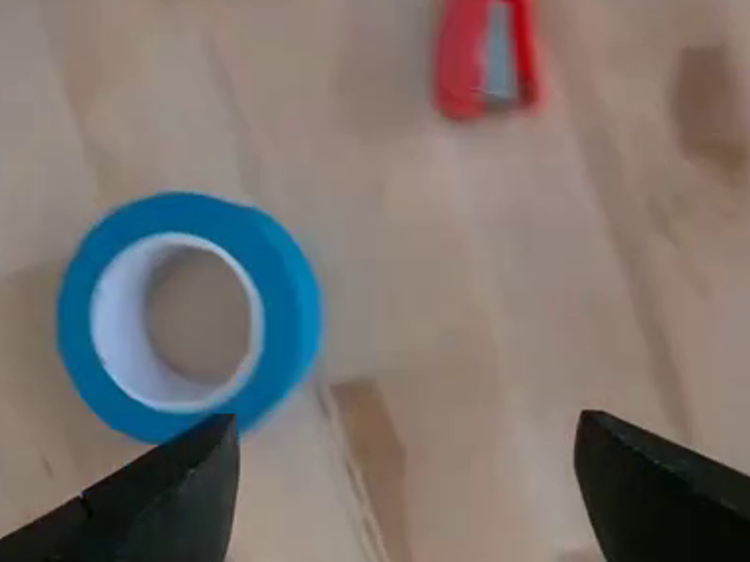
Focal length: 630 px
Q: Is the small red stapler to the right of the roll or to the left of it, in the image?
A: right
Q: Starting from the small red stapler, which way in the image do you go to reach the roll: up or down?
A: down
